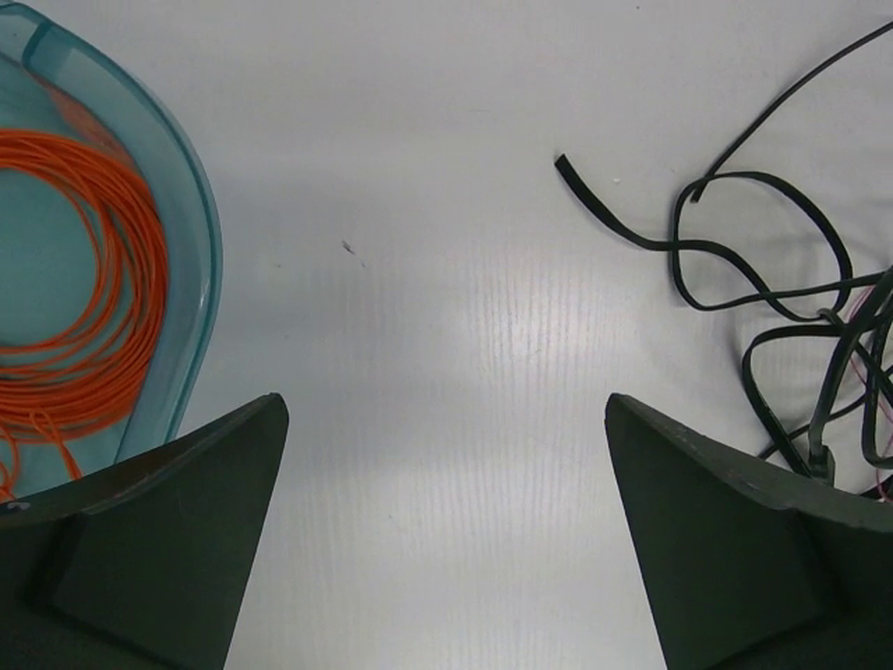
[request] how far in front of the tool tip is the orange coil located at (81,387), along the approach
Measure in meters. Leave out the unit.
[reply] 0.056
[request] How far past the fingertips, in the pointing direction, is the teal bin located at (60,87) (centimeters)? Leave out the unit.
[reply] 8.4
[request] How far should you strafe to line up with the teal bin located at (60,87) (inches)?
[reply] 4.6 left
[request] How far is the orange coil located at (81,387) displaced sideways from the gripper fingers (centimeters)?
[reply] 16.3 left
